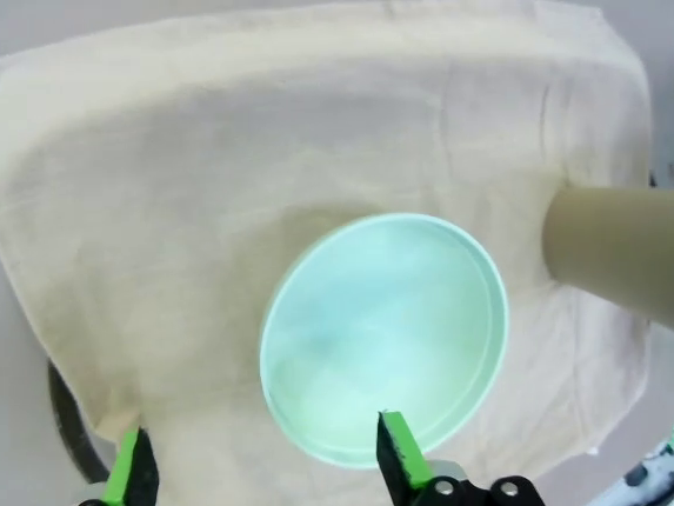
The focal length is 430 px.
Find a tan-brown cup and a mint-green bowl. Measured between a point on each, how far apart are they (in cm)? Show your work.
Tan-brown cup: at (615, 252), depth ≈ 18.0 cm
Mint-green bowl: at (386, 341), depth ≈ 21.7 cm
Gap across the image ≈ 12.8 cm
Depth gap = 21.7 - 18.0 = 3.7 cm
Distance = √(gap across the image² + depth gap²) = √(12.8² + 3.7²) = 13.3 cm
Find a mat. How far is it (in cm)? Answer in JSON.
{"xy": [169, 177], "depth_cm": 18.1}
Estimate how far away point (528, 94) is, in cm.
20.3
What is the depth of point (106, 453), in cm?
19.0
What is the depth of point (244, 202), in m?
0.19
